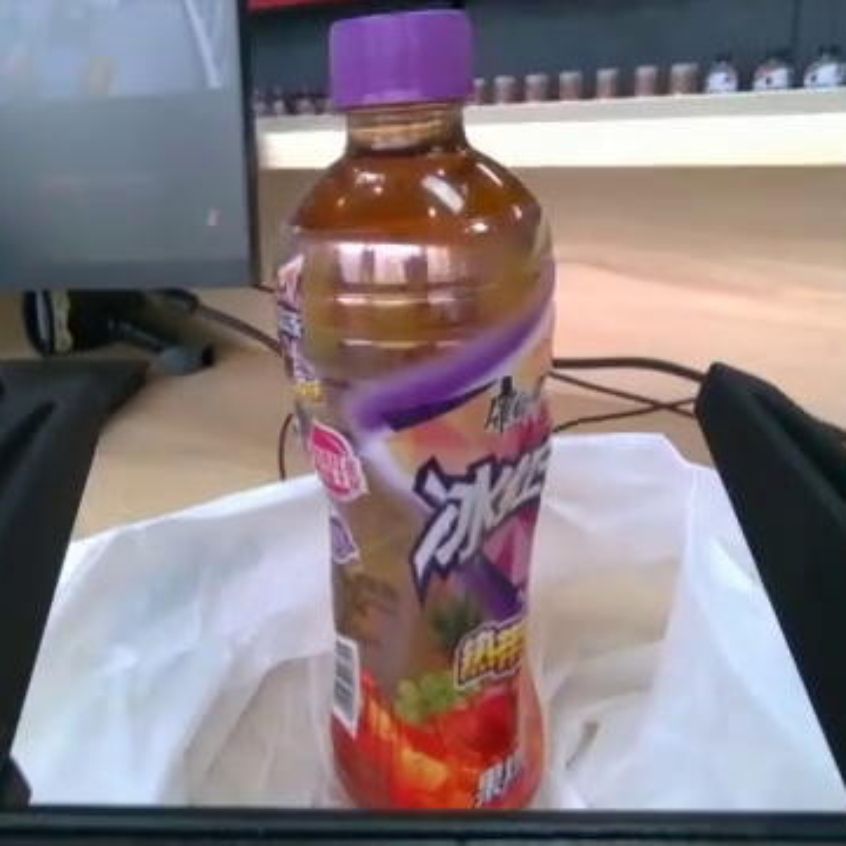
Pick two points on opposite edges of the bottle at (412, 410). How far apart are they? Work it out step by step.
Physical size ≈ 5.8 cm
Edges: (297, 410), (548, 410)
Size in pixels = 548 − 297 = 251 px
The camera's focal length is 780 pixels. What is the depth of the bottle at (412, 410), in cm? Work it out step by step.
Distance = focal length × physical size ÷ size in pixels = 780 × 5.8 ÷ 251 = 18.0 cm
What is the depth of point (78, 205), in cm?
43.4
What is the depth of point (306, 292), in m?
0.167
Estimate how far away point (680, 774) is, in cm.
19.3
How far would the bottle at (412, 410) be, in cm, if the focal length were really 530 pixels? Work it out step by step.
Distance = focal length × physical size ÷ size in pixels = 530 × 5.8 ÷ 251 = 12.2 cm
